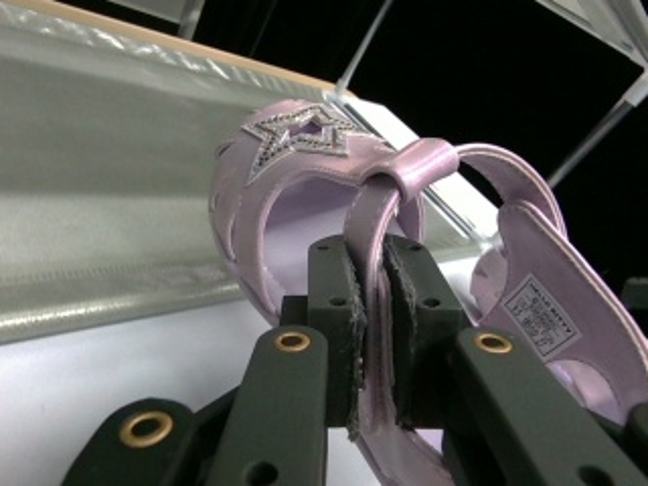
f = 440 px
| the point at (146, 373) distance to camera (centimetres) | 16.2 |
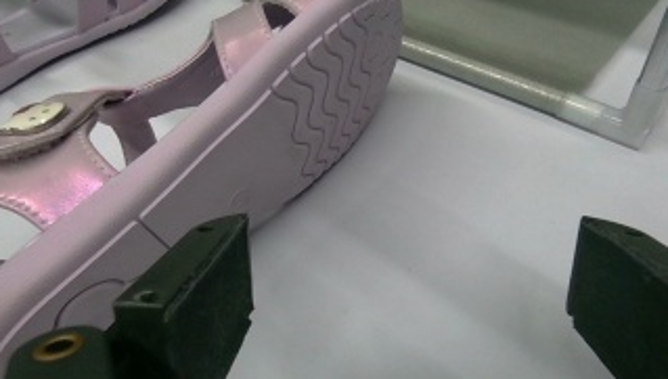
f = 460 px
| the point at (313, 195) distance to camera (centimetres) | 18.1 |
